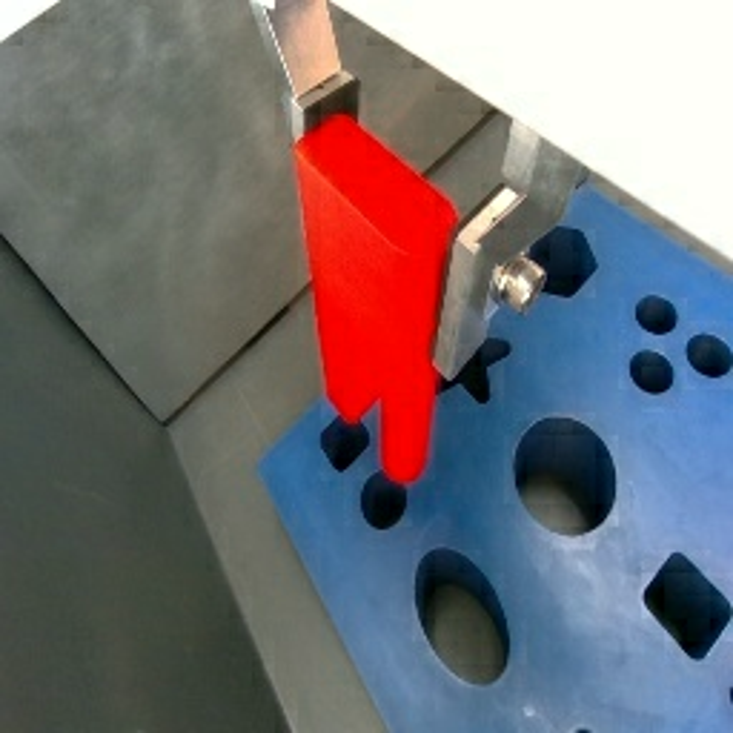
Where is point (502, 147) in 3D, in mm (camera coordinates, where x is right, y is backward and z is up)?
(120, -372, 139)

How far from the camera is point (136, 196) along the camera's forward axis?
1.014 feet

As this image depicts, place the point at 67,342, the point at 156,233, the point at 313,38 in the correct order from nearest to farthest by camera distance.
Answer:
the point at 313,38
the point at 67,342
the point at 156,233

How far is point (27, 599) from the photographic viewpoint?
165mm

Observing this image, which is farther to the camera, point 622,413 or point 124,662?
point 622,413

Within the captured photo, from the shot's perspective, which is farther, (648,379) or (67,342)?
(67,342)

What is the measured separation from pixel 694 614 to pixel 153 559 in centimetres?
25.3

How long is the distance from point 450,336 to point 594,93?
64mm

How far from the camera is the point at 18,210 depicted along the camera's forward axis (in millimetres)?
290

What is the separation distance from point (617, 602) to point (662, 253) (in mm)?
144

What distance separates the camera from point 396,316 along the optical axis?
0.126 meters

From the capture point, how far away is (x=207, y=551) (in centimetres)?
27.4

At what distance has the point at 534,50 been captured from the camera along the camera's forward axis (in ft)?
0.233

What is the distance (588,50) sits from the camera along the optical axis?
65 millimetres

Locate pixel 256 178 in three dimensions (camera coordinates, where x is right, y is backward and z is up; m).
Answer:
(-0.075, -0.332, 0.106)

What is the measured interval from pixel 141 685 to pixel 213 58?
0.297 metres

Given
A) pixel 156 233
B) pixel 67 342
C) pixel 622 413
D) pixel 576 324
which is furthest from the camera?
pixel 156 233

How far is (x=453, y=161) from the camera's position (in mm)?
378

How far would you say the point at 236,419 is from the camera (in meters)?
0.318

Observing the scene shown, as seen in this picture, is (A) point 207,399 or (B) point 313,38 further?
(A) point 207,399

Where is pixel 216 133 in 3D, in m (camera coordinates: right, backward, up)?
(-0.102, -0.321, 0.128)

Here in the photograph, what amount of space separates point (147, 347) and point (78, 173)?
0.097 m

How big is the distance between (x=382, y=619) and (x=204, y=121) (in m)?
0.276
